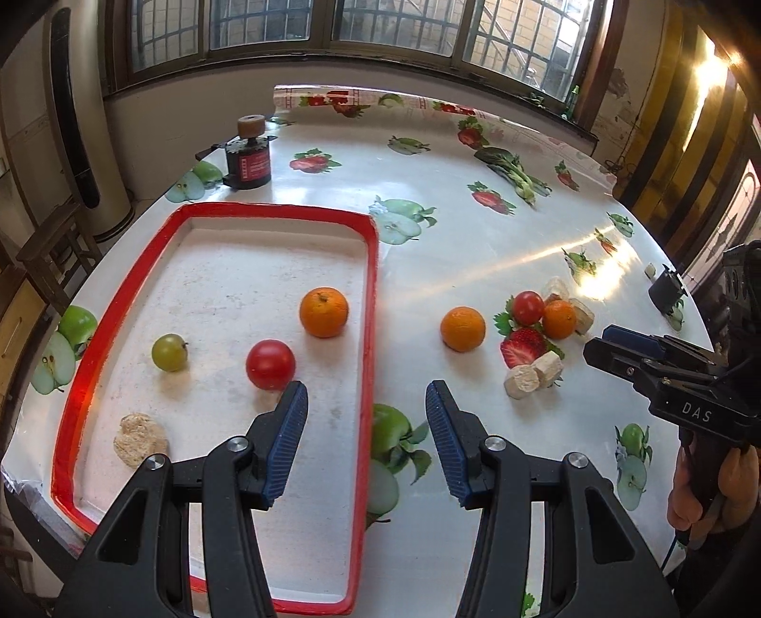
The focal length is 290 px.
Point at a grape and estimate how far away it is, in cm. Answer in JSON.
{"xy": [170, 348], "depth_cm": 16.5}
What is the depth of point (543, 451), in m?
0.174
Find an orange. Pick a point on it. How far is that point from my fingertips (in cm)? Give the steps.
Where the fingertips would meet: at (365, 388), depth ≈ 13.1 cm
Orange: at (323, 312), depth ≈ 19.4 cm
Ahead = object depth − fingertip depth = 19.4 − 13.1 = 6.3 cm
Right of the fingertips ≈ -2.8 cm
Down from the fingertips ≈ -3.5 cm
Distance = √(ahead² + right² + down²) = √(6.3² + (-2.8)² + (-3.5)²) = 7.7 cm
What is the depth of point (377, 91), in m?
0.433
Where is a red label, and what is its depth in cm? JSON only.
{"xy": [252, 166], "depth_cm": 30.9}
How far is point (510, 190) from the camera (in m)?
0.426
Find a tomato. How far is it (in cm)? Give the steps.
Location: (270, 363)
Edge pixels: (269, 390), (271, 339)
Size in pixels = √((271 − 269)² + (390 − 339)²) = 51 px
Physical size ≈ 3.1 cm
Distance from the camera = focal length × physical size ÷ size in pixels = 290 × 3.1 ÷ 51 = 17.6 cm
